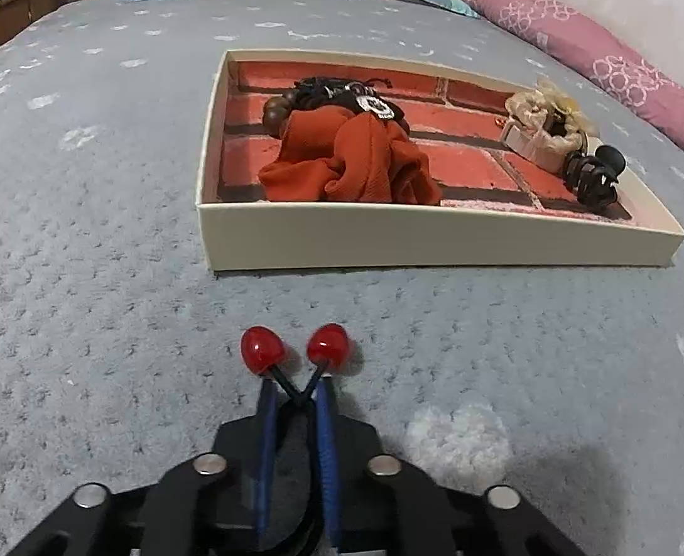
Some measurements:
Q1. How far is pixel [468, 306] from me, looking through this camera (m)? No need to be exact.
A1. around 0.17m

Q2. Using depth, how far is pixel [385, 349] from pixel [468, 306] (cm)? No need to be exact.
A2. around 5cm

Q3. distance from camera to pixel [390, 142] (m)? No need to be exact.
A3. around 0.17m

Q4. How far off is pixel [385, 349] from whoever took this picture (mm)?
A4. around 147mm

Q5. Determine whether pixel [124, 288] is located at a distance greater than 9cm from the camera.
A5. yes

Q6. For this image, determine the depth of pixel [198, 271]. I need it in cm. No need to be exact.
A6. around 16cm

